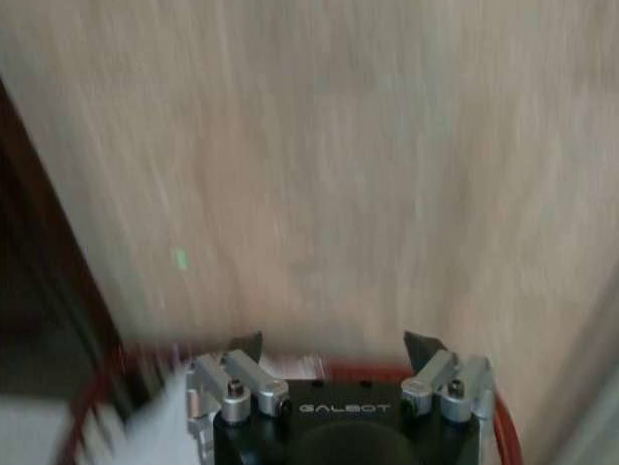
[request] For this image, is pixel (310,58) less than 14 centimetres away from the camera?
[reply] no
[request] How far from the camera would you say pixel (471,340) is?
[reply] 32.1 centimetres
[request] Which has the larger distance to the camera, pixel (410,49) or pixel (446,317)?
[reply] pixel (446,317)
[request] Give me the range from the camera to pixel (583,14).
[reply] 20.1 centimetres
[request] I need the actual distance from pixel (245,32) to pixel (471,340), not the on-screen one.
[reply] 29.3 centimetres
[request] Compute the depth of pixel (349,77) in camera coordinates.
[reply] 23.8 centimetres
